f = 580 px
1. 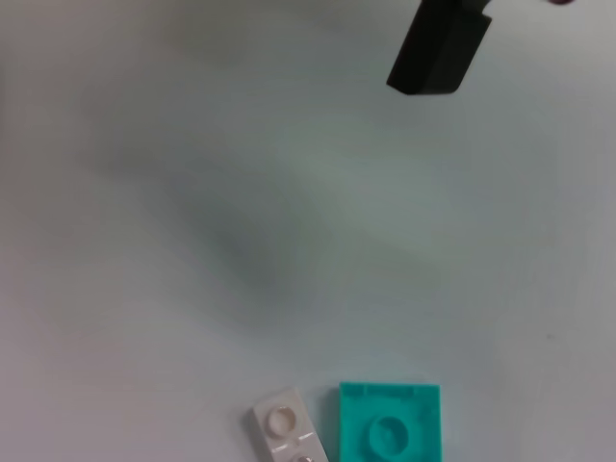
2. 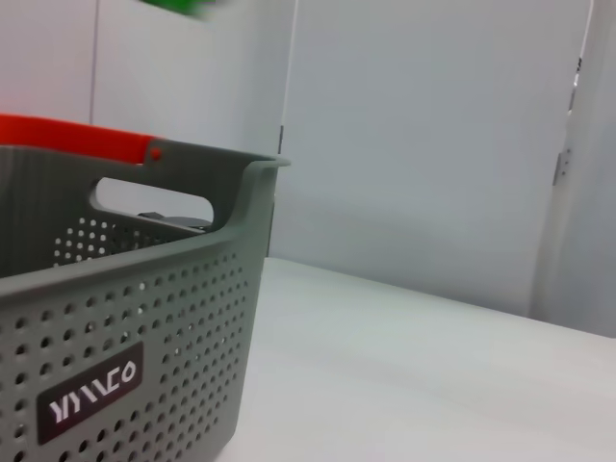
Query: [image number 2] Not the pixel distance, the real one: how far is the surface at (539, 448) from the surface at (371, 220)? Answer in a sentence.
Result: The surface at (371, 220) lies at a distance from the surface at (539, 448) of about 0.465 metres.
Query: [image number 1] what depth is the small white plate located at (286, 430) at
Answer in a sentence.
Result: The depth at the small white plate located at (286, 430) is 0.184 metres.
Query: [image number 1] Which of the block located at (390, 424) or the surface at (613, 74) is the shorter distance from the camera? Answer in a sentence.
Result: Of the block located at (390, 424) and the surface at (613, 74), nearest the camera position is the block located at (390, 424).
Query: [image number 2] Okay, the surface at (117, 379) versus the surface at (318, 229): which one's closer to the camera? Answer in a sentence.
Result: Depth-wise, of the surface at (117, 379) and the surface at (318, 229), the nearer is the surface at (117, 379).
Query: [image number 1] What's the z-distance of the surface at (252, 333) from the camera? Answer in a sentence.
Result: In camera coordinates, the surface at (252, 333) has a depth of 0.200 metres.
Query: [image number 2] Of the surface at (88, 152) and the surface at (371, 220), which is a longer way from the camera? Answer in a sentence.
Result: Between the surface at (88, 152) and the surface at (371, 220), the more distant from the lens is the surface at (371, 220).
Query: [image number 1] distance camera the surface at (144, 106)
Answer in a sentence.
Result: Measured from the camera, the surface at (144, 106) is 0.219 metres away.
